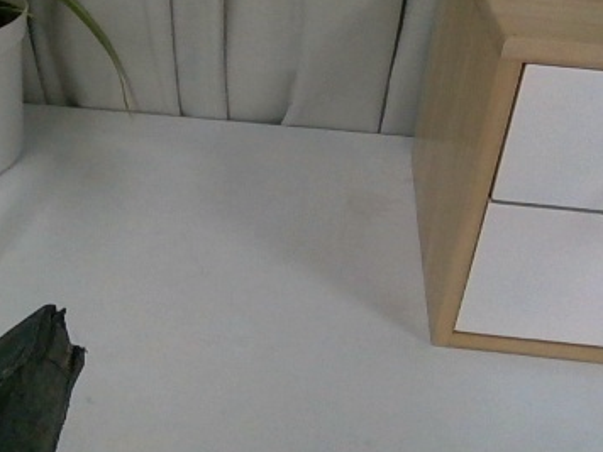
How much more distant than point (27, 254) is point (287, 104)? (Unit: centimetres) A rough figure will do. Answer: 18
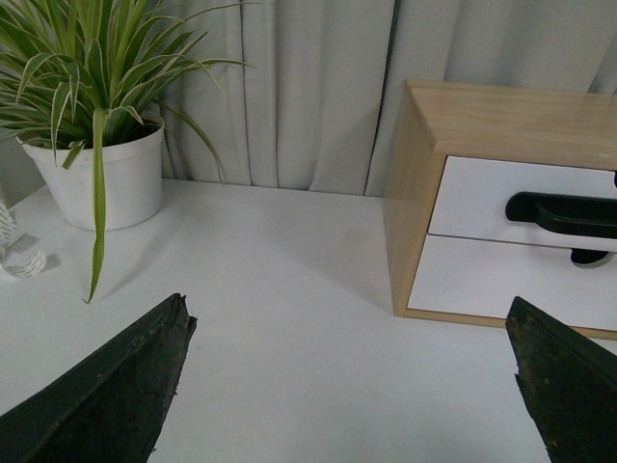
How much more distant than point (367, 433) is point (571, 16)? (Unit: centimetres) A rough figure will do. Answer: 17
